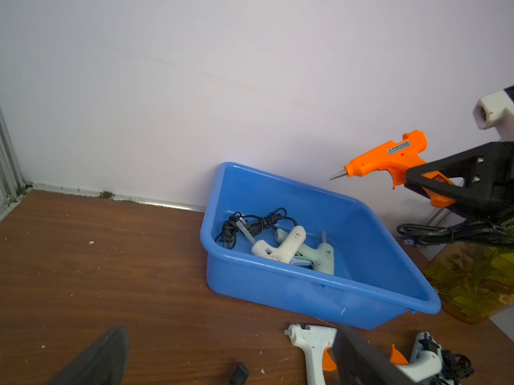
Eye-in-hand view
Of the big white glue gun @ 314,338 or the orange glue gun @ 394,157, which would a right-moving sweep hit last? the orange glue gun
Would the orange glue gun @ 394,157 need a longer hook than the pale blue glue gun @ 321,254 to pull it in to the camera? no
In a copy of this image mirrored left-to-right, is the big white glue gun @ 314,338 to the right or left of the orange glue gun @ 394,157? right
